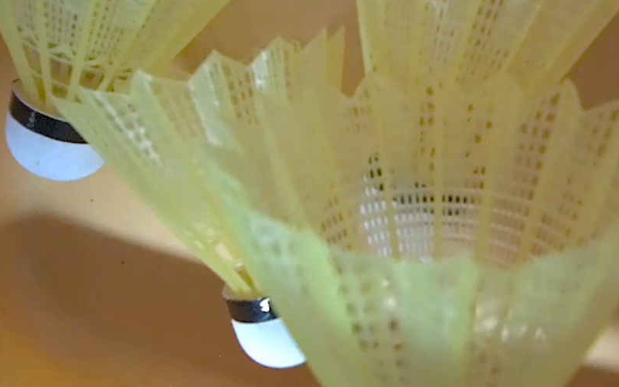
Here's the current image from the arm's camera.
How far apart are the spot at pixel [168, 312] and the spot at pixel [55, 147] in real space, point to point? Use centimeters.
Estimated: 5.5 cm.

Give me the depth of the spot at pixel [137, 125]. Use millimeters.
Approximately 119 mm.

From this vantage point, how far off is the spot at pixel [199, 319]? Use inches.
Somewhere near 6.9 in.

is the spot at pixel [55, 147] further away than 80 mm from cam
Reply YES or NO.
YES.

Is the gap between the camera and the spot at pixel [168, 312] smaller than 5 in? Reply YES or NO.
NO.

